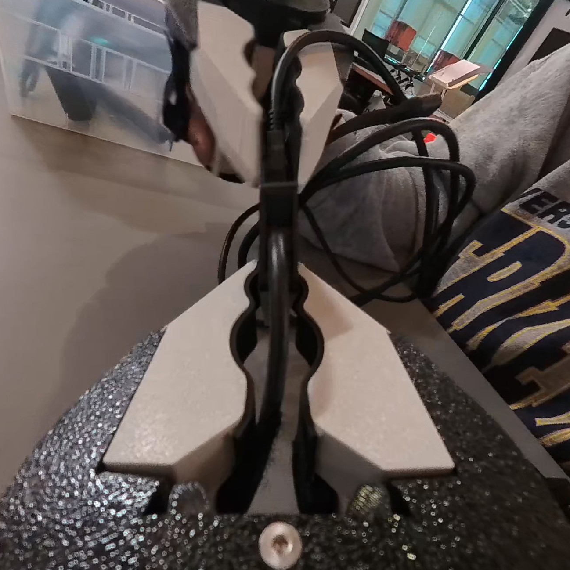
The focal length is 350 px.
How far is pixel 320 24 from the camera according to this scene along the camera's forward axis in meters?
0.192

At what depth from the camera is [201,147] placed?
0.194m

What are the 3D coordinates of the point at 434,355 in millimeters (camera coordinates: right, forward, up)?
(126, 301, -61)

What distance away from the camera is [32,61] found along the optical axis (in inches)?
10.98

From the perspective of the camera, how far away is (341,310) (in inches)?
4.11

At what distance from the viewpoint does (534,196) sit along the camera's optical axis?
1.046ft

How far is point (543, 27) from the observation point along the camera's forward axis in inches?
30.99

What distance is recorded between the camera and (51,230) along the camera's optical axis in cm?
22.4

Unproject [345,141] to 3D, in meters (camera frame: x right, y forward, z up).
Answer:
(0.046, 0.283, 0.111)

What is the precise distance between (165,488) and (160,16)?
1.737 ft

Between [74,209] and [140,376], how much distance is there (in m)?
0.217

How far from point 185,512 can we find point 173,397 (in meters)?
0.025

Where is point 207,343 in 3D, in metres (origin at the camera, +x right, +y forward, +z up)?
(-0.020, 0.090, -0.015)

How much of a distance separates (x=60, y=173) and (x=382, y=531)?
316 mm

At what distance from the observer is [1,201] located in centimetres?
22.5

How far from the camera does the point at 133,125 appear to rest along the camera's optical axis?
0.334m

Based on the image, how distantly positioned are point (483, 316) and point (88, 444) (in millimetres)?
329
